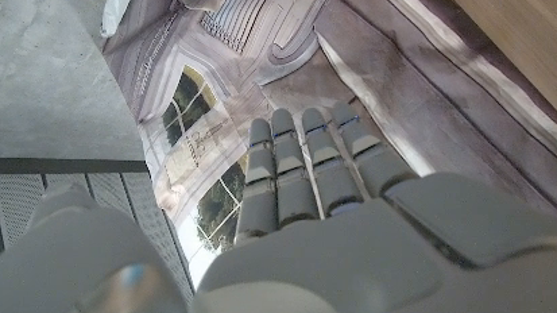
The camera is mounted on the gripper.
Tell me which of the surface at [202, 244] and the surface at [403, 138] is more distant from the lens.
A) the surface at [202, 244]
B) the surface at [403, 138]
A
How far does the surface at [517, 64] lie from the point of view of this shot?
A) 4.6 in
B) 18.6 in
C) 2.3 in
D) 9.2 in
B
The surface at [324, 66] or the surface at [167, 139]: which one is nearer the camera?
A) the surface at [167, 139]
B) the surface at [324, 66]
B
